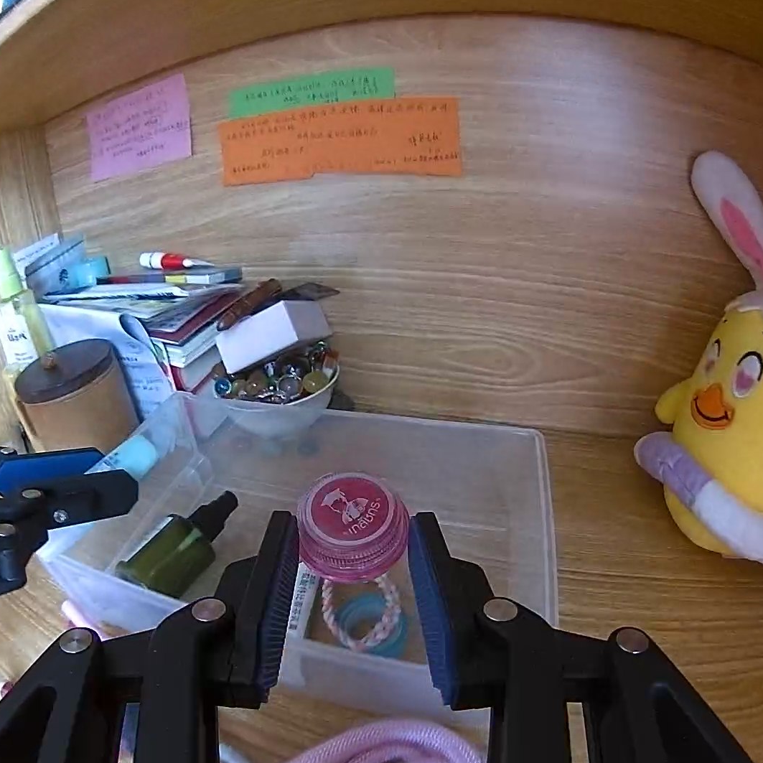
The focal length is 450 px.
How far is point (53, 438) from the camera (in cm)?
28.6
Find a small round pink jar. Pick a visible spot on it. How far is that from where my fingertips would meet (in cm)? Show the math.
Where the fingertips would meet: at (352, 540), depth ≈ 12.9 cm
Small round pink jar: at (353, 524), depth ≈ 12.1 cm
Forward = object depth − fingertip depth = 12.1 − 12.9 = -0.8 cm
Right of the fingertips ≈ 0.0 cm
Down from the fingertips ≈ -0.7 cm
Total distance = √(forward² + right² + down²) = √((-0.8)² + 0.0² + (-0.7)²) = 1.1 cm
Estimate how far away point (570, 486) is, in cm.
31.1
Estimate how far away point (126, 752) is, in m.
0.142
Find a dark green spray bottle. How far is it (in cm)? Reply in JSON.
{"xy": [174, 551], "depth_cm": 23.2}
